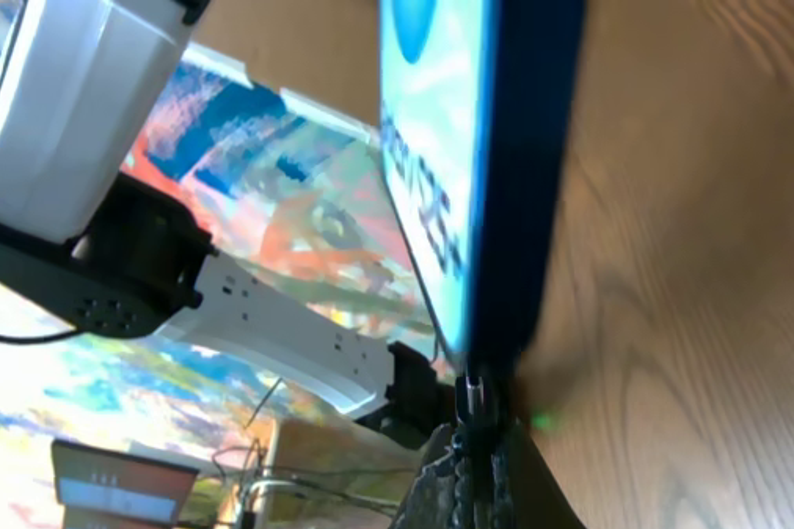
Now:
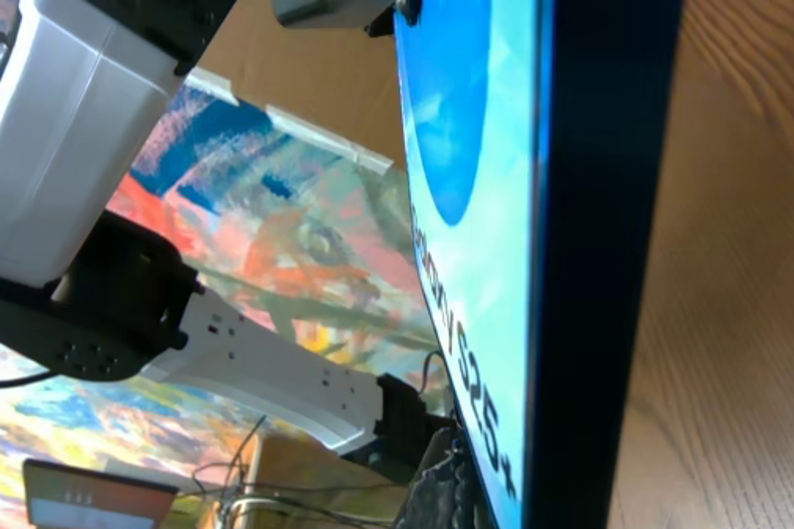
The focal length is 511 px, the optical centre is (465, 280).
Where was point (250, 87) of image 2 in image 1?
[263, 69]
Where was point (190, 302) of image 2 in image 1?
[205, 264]
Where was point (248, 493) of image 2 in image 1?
[266, 476]
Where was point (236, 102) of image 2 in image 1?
[250, 85]
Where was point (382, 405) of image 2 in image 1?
[393, 371]
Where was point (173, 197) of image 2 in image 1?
[190, 181]
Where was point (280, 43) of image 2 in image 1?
[292, 24]
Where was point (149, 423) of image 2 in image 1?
[170, 407]
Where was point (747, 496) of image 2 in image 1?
[754, 448]
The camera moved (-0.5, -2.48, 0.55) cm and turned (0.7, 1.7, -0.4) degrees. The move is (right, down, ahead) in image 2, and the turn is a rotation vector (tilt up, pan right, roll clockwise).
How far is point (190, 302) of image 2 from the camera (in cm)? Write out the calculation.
In image 1: (205, 264)
Lens distortion: small
Corrected for the turn = (205, 264) rotated by (-0.7, -1.7, 0.4) degrees = (186, 268)
Parallax in y = 268 - 302 = -34 px
Pixels from centre = 268 - 280 = -12 px
Depth = (focal length * move down - pixels from centre * move ahead) / parallax = (511 * (-2.48) - (-12) * 0.55) / (-34) = (-1267.28 - (-6.6)) / (-34) = -1260.68 / (-34) = 37.1 cm
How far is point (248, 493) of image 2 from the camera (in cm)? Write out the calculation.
In image 1: (266, 476)
Lens distortion: small
Corrected for the turn = (266, 476) rotated by (-0.7, -1.7, 0.4) degrees = (246, 484)
Parallax in y = 484 - 493 = -9 px, too small to triangulate
Depth ≈ 140.8 cm
